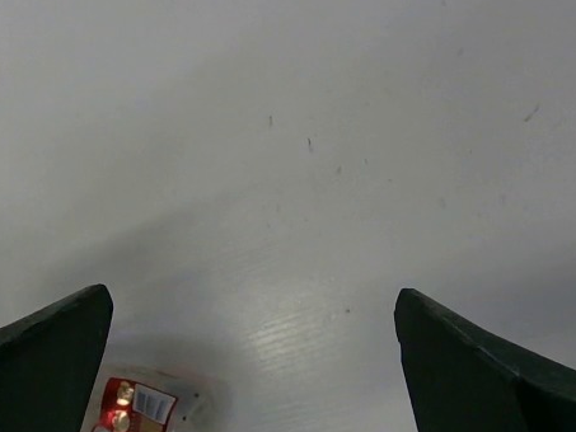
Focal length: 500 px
viewer distance to point (463, 425):
4 in
depth reading for point (205, 97):
15 in
depth to point (326, 364):
13 in
distance from point (205, 97) to point (89, 150):
4 in
distance from point (463, 425) to point (80, 339):
4 in
depth of point (89, 150):
16 in
